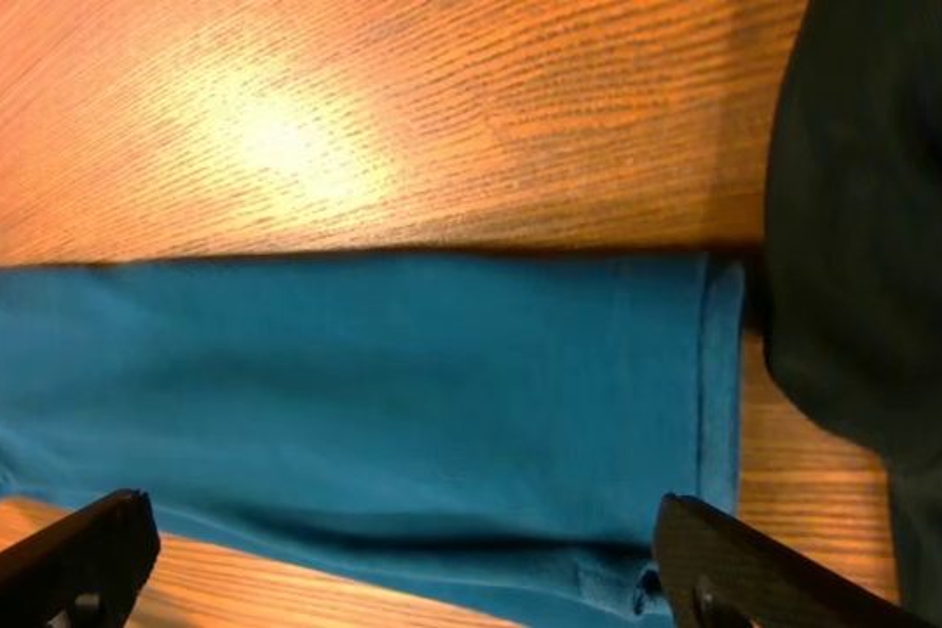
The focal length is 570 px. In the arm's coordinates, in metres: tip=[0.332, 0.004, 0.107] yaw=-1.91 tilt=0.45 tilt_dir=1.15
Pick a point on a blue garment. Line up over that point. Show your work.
Blue garment: pixel (416, 421)
Going straight down, the gripper lands at: (553, 301)
Gap right in the picture ≈ -0.049 m
Gap up in the picture ≈ -0.059 m
Picture right, in the arm's axes = (cos(yaw), sin(yaw)) = (cos(-1.91), sin(-1.91)) = (-0.333, -0.943)
Picture up, in the arm's axes = (-sin(yaw), cos(yaw)) = (0.943, -0.333)
Move = gap right × picture right + gap up × picture up = -0.049 × (-0.333, -0.943) + (-0.059) × (0.943, -0.333) = (-0.039, 0.066) m
New position = tip + move = (0.332, 0.004) + (-0.039, 0.066) = (0.293, 0.070) m
Distance to move = √((-0.039)² + 0.066²) = 0.077 m
Lined up already (within 0.02 m)? 0.077 ≥ 0.02, so no
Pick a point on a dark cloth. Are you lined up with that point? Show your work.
Dark cloth: pixel (869, 147)
Going straight down, the gripper lands at: (553, 301)
Gap right in the picture ≈ 0.067 m
Gap up in the picture ≈ 0.056 m
Picture right, in the arm's axes = (cos(yaw), sin(yaw)) = (cos(-1.91), sin(-1.91)) = (-0.333, -0.943)
Picture up, in the arm's axes = (-sin(yaw), cos(yaw)) = (0.943, -0.333)
Move = gap right × picture right + gap up × picture up = 0.067 × (-0.333, -0.943) + 0.056 × (0.943, -0.333) = (0.030, -0.082) m
New position = tip + move = (0.332, 0.004) + (0.030, -0.082) = (0.362, -0.078) m
Distance to move = √(0.030² + (-0.082)²) = 0.087 m
Lined up (within 0.02 m)? 0.087 ≥ 0.02, so no
